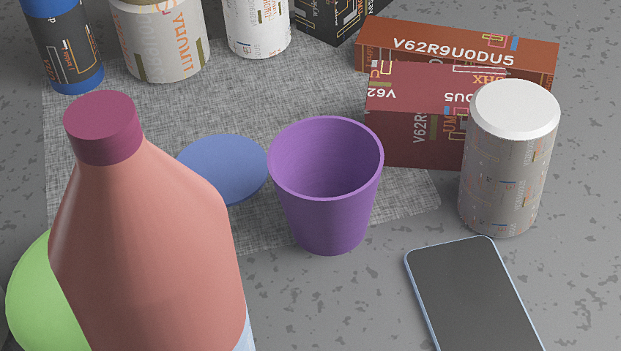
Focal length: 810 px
How much distance separates the camera from the cup seen at x=324, y=172? Use a full sentence. Seen from the camera, the cup seen at x=324, y=172 lies at a depth of 68.6 cm.
Does the can seen at x=506, y=156 lie farther from the camera than the coaster seen at x=228, y=165? (yes/no) No
Please report the distance between the lens and the box seen at x=423, y=110. Use a full sentence. From the lens, the box seen at x=423, y=110 is about 67.4 cm away.
Looking at this photo, what's the depth of the spot at pixel x=547, y=71? Use a full sentence. The spot at pixel x=547, y=71 sits 74.8 cm from the camera.
For this image, determine the depth of the spot at pixel x=526, y=138. Use a full sentence. Measured from the camera, the spot at pixel x=526, y=138 is 58.0 cm away.
From the camera's point of view, is the spot at pixel x=503, y=177 or the spot at pixel x=206, y=182 farther away? Use a full sentence. Between the spot at pixel x=206, y=182 and the spot at pixel x=503, y=177, the greater distance from the camera belongs to the spot at pixel x=503, y=177.
What distance is the spot at pixel x=436, y=44 from the camera at? Use a full sentence. The spot at pixel x=436, y=44 is at a depth of 78.2 cm.
What is the depth value of the spot at pixel x=225, y=47? Use a full sentence. The spot at pixel x=225, y=47 is at a depth of 85.4 cm.
